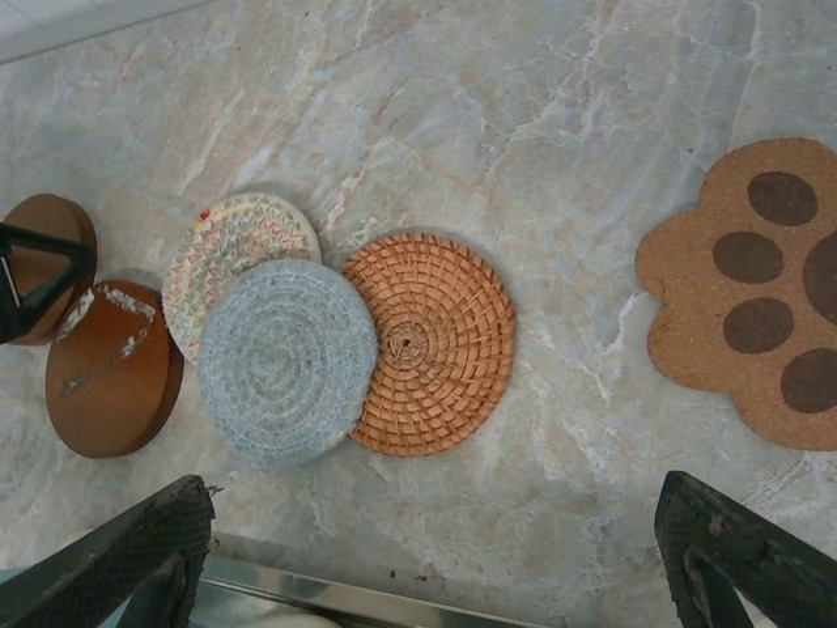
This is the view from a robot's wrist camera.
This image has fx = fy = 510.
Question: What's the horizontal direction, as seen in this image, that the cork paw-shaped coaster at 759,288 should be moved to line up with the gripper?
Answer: left

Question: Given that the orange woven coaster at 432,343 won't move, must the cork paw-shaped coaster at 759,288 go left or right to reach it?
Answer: left

